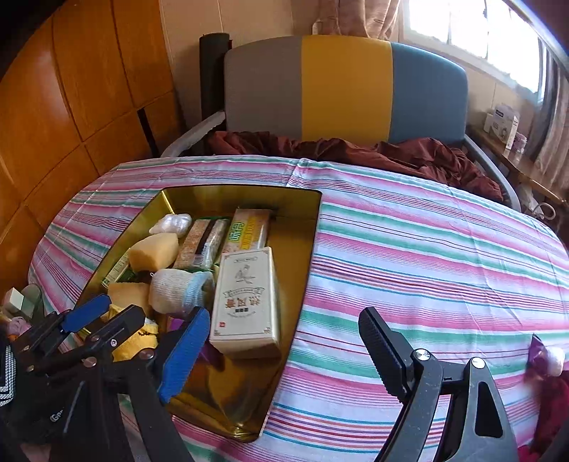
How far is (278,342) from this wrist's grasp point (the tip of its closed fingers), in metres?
0.053

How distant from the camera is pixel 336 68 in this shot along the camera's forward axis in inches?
24.80

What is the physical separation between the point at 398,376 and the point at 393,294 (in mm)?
186

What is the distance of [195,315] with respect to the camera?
0.333ft

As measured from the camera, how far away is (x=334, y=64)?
2.046 feet

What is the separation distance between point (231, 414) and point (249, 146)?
0.587 meters

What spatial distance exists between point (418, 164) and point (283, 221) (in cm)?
42.0

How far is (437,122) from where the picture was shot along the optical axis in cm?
62.7

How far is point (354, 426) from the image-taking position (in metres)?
0.140

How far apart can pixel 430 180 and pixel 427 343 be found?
1.259 ft

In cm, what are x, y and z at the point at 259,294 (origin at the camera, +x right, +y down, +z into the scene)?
(-2.0, 3.8, 17.9)

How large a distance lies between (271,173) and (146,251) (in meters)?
0.275

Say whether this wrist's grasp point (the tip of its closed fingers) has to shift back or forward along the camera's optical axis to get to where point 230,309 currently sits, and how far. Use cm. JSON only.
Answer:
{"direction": "forward", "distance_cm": 4.1}

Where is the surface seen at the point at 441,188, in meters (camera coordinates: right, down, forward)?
(0.340, -0.130, 0.368)

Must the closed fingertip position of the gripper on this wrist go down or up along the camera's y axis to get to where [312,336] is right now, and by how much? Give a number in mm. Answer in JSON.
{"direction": "down", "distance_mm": 50}

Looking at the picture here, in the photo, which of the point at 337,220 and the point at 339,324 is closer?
the point at 339,324

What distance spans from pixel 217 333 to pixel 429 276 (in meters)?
0.259

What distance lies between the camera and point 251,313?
0.166 metres

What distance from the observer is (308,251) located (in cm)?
27.3

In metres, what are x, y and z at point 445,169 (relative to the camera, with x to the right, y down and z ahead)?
(0.472, -0.232, 0.480)

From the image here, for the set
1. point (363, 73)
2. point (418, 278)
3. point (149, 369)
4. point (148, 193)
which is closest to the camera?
point (149, 369)

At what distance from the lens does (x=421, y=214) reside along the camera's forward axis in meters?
0.317

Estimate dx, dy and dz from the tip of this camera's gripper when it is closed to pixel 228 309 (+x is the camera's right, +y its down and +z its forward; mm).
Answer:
(-46, 13, 41)

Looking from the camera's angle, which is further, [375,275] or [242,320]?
[375,275]

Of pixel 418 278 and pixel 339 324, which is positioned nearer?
pixel 339 324

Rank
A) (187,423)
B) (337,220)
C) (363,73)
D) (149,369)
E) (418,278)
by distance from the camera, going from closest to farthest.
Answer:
1. (149,369)
2. (187,423)
3. (418,278)
4. (337,220)
5. (363,73)

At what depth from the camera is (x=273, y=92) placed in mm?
766
